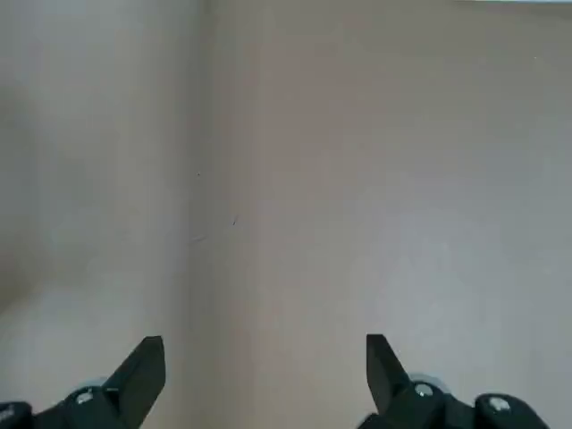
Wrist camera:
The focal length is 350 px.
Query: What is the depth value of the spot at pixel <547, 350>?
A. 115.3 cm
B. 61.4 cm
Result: B.
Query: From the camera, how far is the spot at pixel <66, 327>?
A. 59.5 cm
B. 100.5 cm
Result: A.
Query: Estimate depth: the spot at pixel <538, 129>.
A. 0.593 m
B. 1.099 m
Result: A.
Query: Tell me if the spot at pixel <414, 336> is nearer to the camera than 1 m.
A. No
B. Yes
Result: B.
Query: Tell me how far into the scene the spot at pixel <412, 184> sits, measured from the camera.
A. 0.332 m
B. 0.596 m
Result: B.
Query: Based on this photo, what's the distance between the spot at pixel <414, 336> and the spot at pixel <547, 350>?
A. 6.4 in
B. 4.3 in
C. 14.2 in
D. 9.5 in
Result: D.
